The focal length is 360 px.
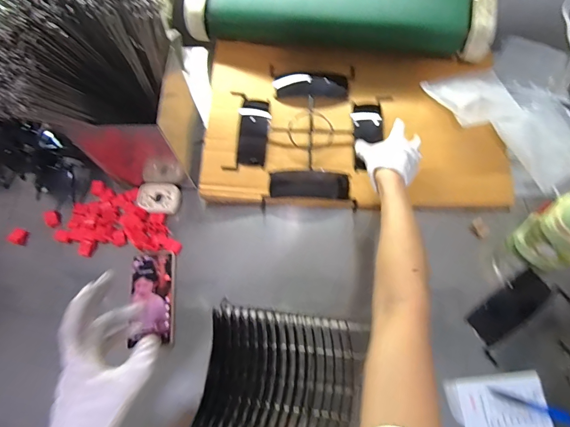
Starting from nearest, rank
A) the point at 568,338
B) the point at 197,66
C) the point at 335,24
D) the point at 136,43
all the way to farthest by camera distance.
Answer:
the point at 136,43, the point at 568,338, the point at 335,24, the point at 197,66

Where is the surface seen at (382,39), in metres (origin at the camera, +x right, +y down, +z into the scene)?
(0.202, -0.359, 0.749)

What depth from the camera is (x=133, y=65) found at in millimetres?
530

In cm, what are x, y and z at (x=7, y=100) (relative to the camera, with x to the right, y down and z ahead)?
(-33.3, -13.6, 43.6)

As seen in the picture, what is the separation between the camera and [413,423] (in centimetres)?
26.7

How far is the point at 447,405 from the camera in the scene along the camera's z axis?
540mm

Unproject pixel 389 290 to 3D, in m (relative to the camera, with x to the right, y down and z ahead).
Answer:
(0.110, 0.081, 0.381)

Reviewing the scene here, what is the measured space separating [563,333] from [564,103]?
0.438 m

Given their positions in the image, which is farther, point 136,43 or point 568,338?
point 568,338

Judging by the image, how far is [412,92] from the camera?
2.402 feet

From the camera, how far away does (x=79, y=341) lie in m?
0.314

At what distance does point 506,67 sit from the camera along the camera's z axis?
773 mm

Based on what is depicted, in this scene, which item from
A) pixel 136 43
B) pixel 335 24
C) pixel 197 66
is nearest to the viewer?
pixel 136 43

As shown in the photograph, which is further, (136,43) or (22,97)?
(136,43)

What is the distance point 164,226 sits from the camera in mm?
666

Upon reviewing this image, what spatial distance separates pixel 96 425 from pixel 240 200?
424mm

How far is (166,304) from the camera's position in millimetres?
611

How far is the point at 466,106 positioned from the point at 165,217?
58.9 cm

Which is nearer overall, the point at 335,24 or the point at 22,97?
the point at 22,97

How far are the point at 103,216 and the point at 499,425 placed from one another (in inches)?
28.99

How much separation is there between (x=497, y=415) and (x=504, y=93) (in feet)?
1.774

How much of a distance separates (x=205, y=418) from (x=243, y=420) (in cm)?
5.1

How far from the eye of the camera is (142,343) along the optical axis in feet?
1.136
